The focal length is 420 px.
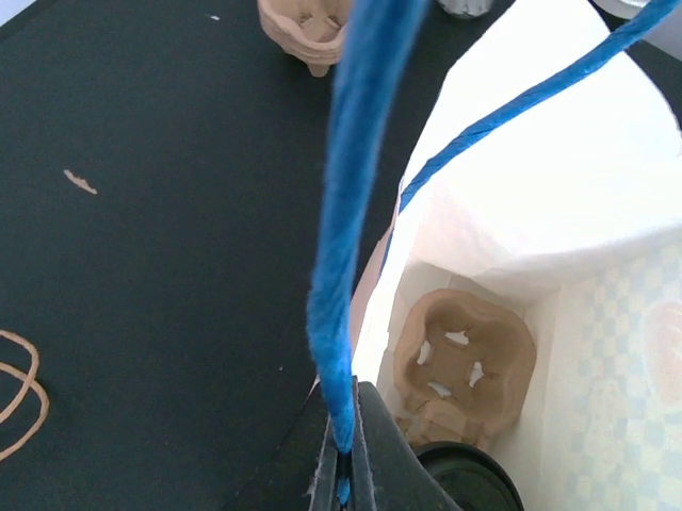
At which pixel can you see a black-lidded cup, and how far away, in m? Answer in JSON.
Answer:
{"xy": [469, 481], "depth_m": 0.241}

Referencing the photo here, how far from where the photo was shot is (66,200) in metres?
0.39

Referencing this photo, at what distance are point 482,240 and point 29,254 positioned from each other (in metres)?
0.39

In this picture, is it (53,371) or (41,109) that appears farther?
(41,109)

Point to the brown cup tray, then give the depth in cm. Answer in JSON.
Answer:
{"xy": [464, 362], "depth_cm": 37.4}

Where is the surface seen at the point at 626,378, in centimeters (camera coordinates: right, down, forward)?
(16.9, 7.1, 24.5)

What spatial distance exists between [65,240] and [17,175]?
0.09 m

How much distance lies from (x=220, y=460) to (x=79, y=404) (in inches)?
4.87

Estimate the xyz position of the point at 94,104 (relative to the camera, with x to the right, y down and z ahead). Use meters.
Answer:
(-0.252, -0.156, 0.420)

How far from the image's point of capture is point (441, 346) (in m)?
0.38

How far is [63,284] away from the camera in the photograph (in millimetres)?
363

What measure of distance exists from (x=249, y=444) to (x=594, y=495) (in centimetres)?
24.3

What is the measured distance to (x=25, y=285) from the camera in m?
0.36

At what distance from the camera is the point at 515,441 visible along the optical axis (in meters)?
0.32

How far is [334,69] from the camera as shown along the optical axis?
457 millimetres

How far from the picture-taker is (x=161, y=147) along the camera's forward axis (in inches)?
16.23

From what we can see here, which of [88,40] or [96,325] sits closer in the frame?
[96,325]

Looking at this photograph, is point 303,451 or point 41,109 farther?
point 41,109

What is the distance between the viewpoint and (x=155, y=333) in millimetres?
358
